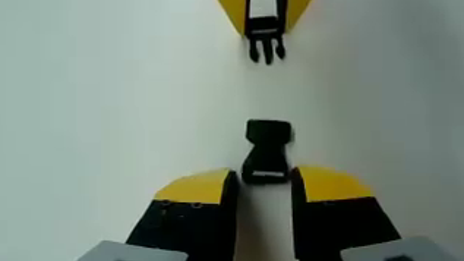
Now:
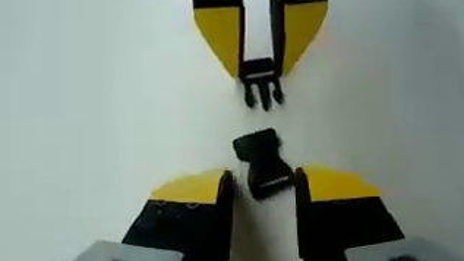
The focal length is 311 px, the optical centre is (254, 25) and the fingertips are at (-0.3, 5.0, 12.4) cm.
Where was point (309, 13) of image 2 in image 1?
out of view
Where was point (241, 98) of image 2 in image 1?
[245, 53]
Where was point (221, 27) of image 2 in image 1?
out of view
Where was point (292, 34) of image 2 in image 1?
out of view
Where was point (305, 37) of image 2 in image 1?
out of view
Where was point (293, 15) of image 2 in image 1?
out of view
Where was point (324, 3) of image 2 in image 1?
out of view
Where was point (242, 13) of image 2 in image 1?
out of view
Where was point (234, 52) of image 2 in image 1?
[241, 8]
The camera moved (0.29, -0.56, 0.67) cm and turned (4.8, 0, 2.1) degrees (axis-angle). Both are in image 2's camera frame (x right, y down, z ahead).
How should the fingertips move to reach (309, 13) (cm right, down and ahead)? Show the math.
Same point in image 1: out of view, so can't triangulate
Depth: about 13.3 cm
Right of the camera = (x - centre x) * depth / focal length = (309 - 254) * 13.3 / 311 = 2.4 cm
Down from the camera = (y - centre y) * depth / focal length = (13 - 25) * 13.3 / 311 = -0.5 cm
Offset = (right, down, depth) - fingertips = (2.4, -0.5, 13.3) - (-0.3, 5.0, 12.4) = (2.7, -5.5, 0.9) cm
Would the fingertips close on that exact spot? no
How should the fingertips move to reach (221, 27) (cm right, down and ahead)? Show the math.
Same point in image 1: out of view, so can't triangulate
Depth: about 13.0 cm
Right of the camera = (x - centre x) * depth / focal length = (221 - 254) * 13.0 / 311 = -1.4 cm
Down from the camera = (y - centre y) * depth / focal length = (27 - 25) * 13.0 / 311 = 0.1 cm
Offset = (right, down, depth) - fingertips = (-1.4, 0.1, 13.0) - (-0.3, 5.0, 12.4) = (-1.1, -4.9, 0.6) cm
Would the fingertips close on that exact spot? no
